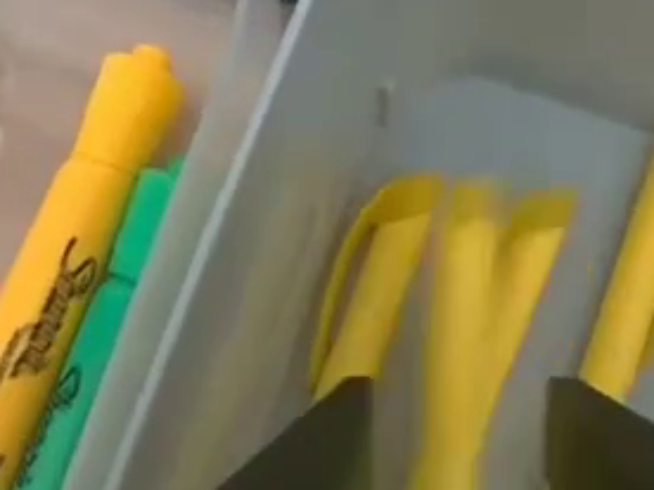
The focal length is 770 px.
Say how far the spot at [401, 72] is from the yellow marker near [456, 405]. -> roughly 7.4 centimeters
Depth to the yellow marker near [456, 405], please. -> roughly 15.9 centimeters
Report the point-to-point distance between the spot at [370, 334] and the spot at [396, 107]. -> roughly 5.3 centimeters
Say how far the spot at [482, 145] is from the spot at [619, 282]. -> roughly 4.4 centimeters
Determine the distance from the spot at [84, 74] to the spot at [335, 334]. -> roughly 8.4 centimeters
